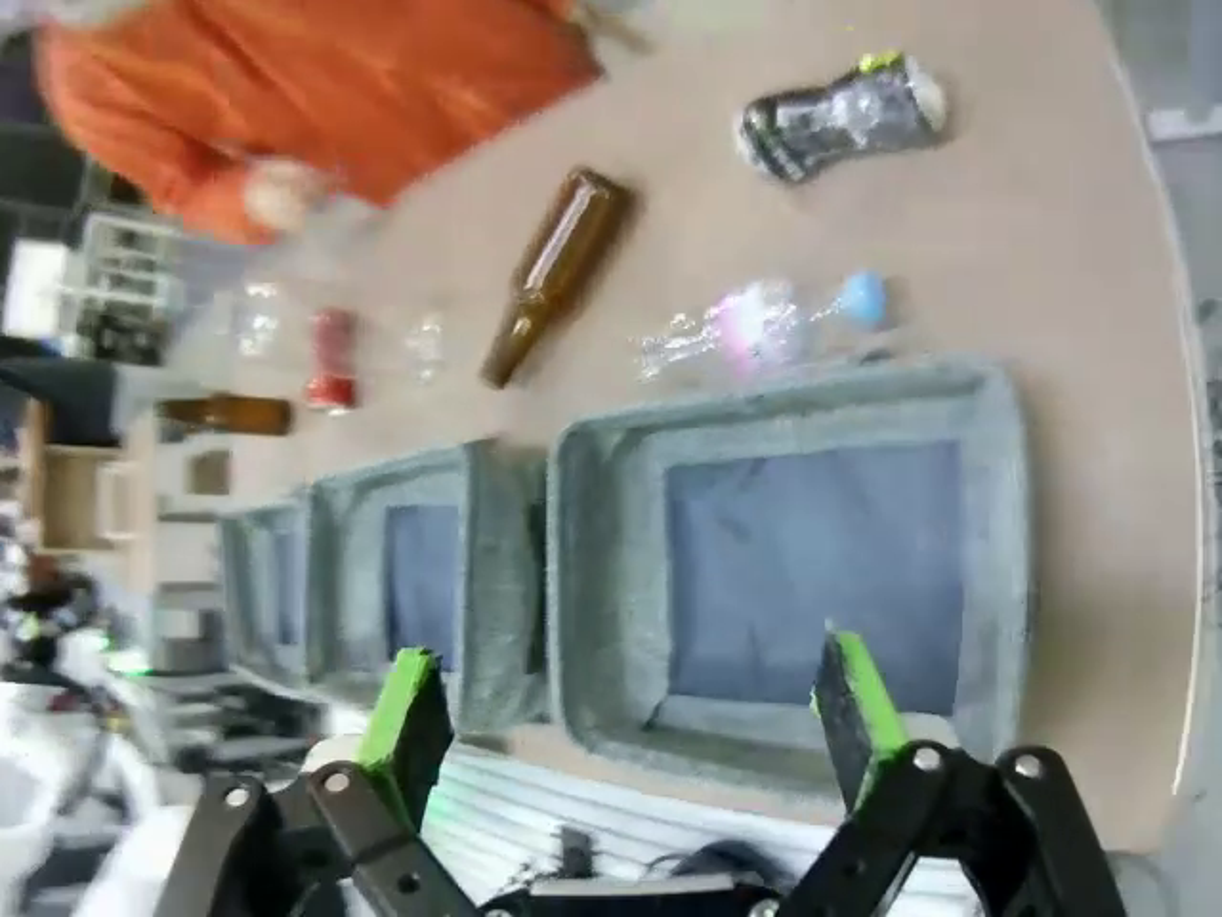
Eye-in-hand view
**Question:** In the real world, how wide is the brown bottle?
A: 3 cm
B: 6 cm
**Answer:** B: 6 cm

**Question:** Which is the more distant of the dark can and the basket?
A: the dark can
B: the basket
**Answer:** B: the basket

